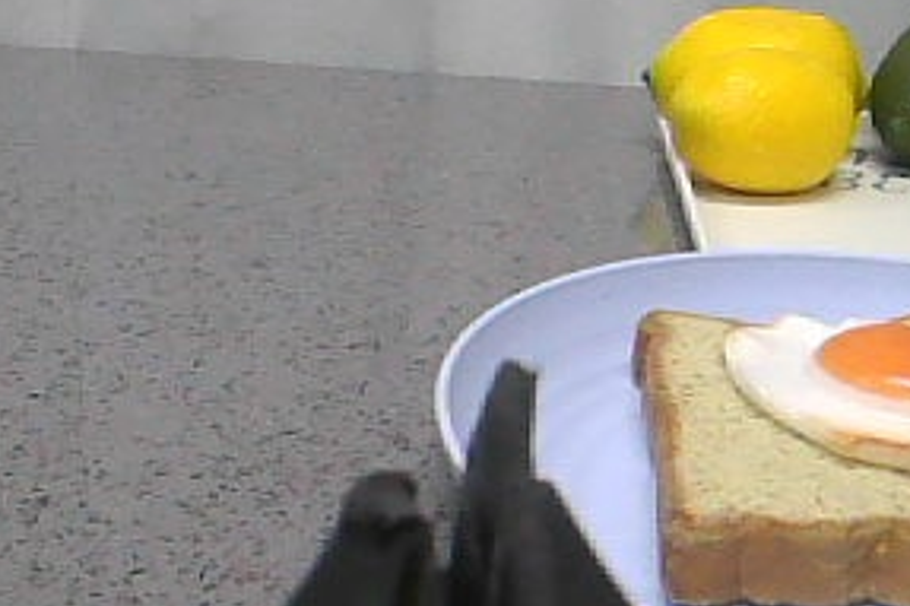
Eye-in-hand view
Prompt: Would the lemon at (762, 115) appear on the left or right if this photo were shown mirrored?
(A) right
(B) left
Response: (B)

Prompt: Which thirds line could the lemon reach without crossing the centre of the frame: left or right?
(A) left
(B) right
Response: (B)

